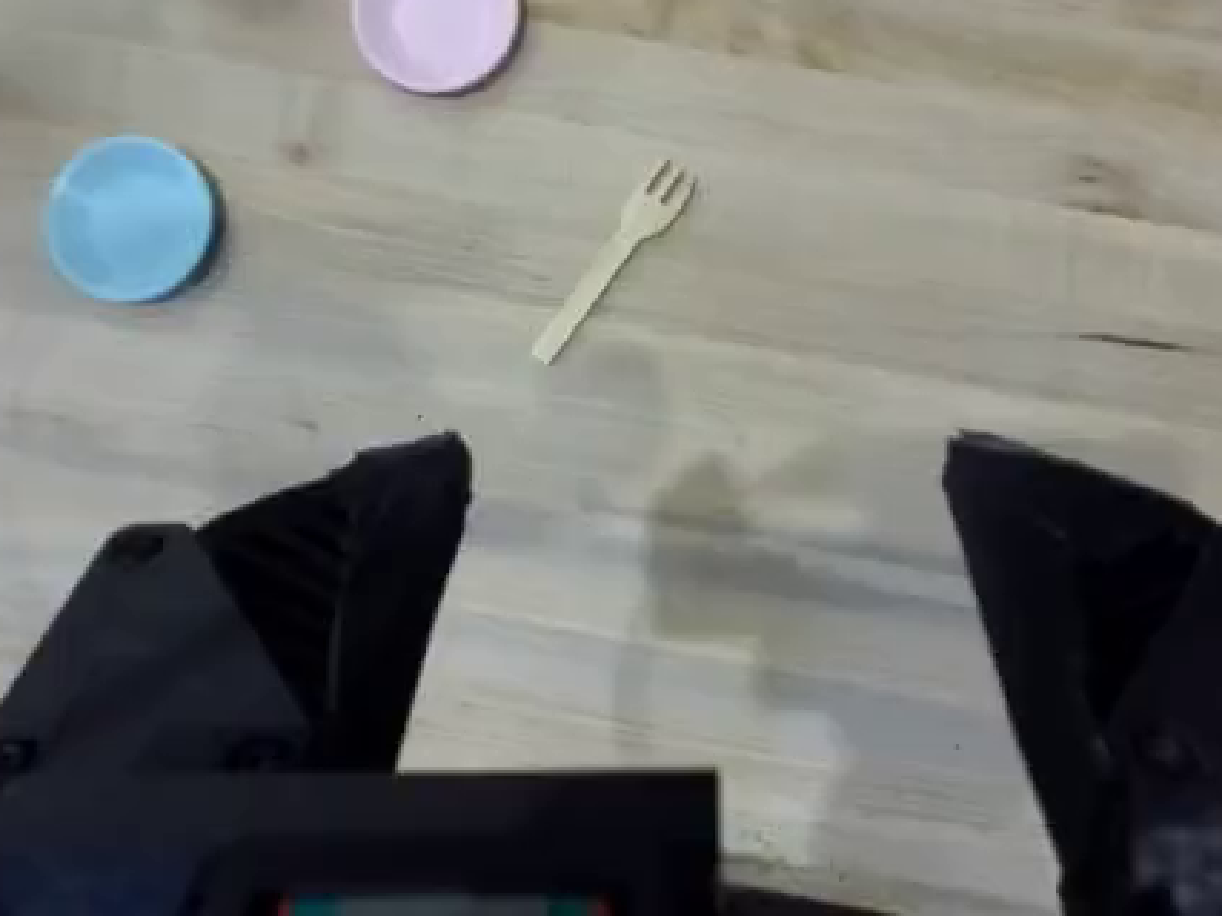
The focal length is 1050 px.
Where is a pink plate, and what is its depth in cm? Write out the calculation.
Pixel: (439, 10)
Edge pixels: (353, 11), (519, 11)
Size in the image = 519 − 353 = 166 px
True size ≈ 7.9 cm
Depth = focal length × true size / size in the image = 1050 × 7.9 / 166 = 50.0 cm
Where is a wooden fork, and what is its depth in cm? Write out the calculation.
Pixel: (653, 204)
Edge pixels: (533, 354), (683, 170)
Size in the image = √((683 − 533)² + (354 − 170)²) = 237 px
True size ≈ 11.2 cm
Depth = focal length × true size / size in the image = 1050 × 11.2 / 237 = 49.6 cm
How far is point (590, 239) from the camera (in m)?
0.495
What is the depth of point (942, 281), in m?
0.490
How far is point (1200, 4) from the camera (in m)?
0.497
